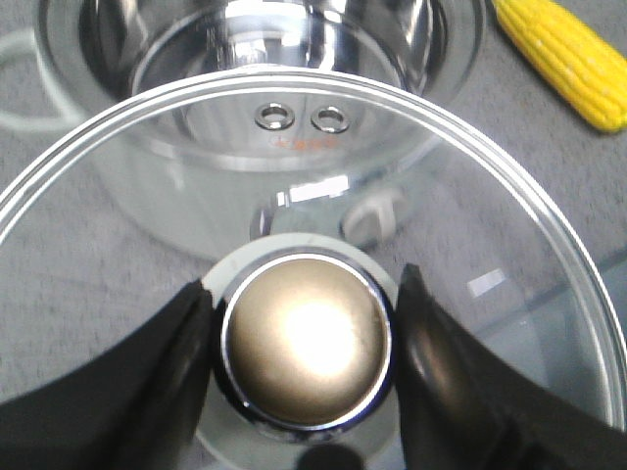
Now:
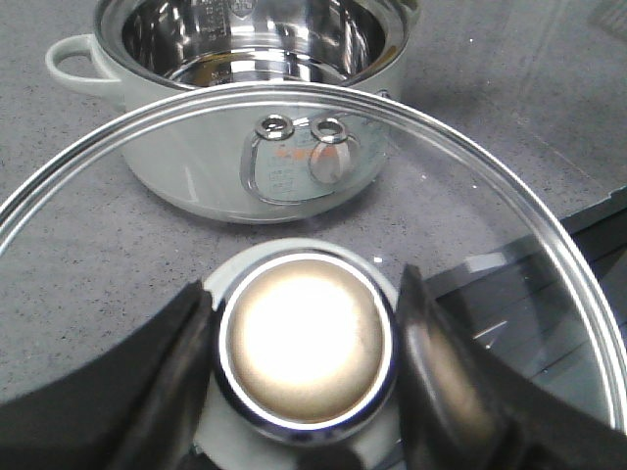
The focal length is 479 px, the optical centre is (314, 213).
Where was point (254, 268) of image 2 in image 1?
moved
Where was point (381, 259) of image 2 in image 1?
hidden
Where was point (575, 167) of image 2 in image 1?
out of view
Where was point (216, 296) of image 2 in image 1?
on the gripper
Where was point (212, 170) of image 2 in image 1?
[208, 226]
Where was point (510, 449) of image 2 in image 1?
on the gripper
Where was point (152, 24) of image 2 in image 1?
out of view
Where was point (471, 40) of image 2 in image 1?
out of view
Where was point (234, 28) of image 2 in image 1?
out of view
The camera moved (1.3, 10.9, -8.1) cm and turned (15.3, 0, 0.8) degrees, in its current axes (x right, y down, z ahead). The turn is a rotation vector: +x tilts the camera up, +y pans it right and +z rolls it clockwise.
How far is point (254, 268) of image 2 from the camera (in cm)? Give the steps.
In image 1: it moved, so can't triangulate
Depth ≈ 11.4 cm
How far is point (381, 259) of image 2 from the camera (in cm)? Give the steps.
In image 1: hidden, so can't triangulate
Depth ≈ 38.5 cm
